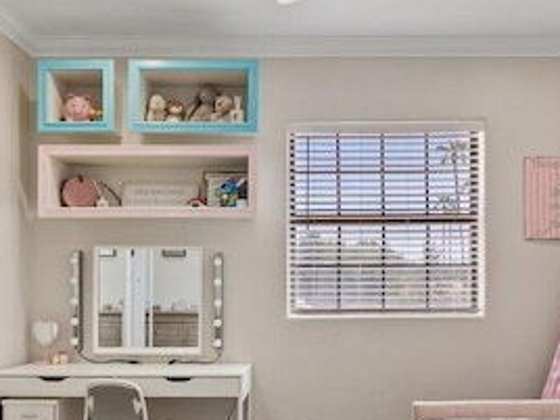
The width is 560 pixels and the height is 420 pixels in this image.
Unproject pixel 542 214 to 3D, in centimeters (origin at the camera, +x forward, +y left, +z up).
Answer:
(344, -157, -3)

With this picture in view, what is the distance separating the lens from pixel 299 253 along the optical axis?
3.55 m

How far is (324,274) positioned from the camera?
11.6 ft

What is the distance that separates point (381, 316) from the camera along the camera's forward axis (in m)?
3.45

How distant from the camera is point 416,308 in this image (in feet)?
11.4

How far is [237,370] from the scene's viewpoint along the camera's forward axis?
10.3 feet

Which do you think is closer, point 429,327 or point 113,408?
point 113,408

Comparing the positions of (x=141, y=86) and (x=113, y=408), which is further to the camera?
(x=141, y=86)

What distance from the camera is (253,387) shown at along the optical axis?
344 centimetres

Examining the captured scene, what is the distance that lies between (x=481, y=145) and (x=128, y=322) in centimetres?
238

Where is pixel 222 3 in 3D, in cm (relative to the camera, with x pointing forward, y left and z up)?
(314, 29, 105)

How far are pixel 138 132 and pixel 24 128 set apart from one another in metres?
0.69

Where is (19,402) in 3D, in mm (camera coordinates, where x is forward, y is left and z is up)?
(2995, 1325, -993)

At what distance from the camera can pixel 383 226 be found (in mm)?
3545

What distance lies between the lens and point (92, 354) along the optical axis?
138 inches

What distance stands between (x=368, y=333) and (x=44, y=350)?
193 cm

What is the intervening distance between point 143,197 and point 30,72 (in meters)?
1.00

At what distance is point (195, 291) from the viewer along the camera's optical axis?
353cm

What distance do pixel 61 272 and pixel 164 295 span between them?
641mm

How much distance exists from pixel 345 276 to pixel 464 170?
0.97 meters

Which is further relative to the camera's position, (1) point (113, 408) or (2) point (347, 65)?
(2) point (347, 65)
